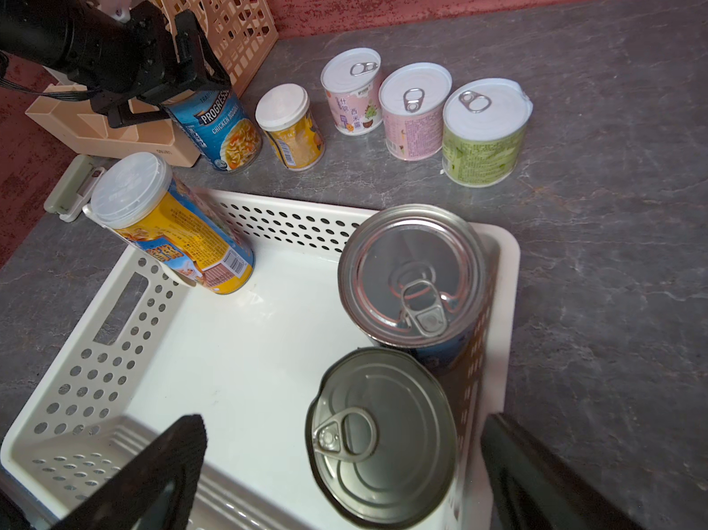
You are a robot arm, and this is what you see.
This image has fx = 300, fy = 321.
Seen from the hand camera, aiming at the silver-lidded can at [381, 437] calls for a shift down.
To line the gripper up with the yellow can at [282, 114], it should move 6.6 cm to the left and 7.6 cm up.
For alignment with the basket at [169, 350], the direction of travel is left.
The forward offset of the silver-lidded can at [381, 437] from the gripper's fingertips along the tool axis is 3.3 cm.
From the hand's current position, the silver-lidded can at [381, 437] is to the right.
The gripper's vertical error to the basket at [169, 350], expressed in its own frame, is 13.9 cm down.
